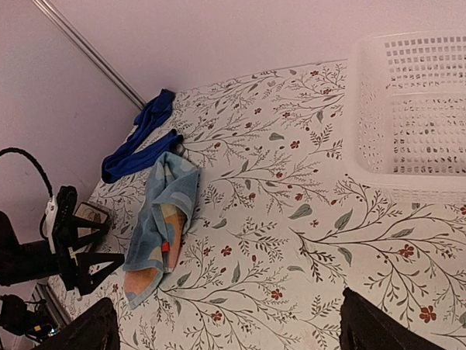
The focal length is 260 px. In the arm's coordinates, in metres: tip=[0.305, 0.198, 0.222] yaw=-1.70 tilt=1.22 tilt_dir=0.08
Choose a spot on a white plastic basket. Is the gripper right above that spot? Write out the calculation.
White plastic basket: pixel (408, 109)
Where the gripper would land: (332, 339)
Offset right in the picture ≈ 0.201 m
Offset up in the picture ≈ 0.267 m
Picture right, in the arm's axes = (cos(yaw), sin(yaw)) = (cos(-1.70), sin(-1.70)) = (-0.129, -0.992)
Picture up, in the arm's axes = (-sin(yaw), cos(yaw)) = (0.992, -0.129)
Move = offset right × picture right + offset up × picture up = 0.201 × (-0.129, -0.992) + 0.267 × (0.992, -0.129) = (0.239, -0.234) m
Goal = tip + move = (0.305, 0.198) + (0.239, -0.234) = (0.544, -0.036) m
Distance to move = √(0.239² + (-0.234)²) = 0.334 m
Lined up (within 0.02 m)? 0.334 ≥ 0.02, so no
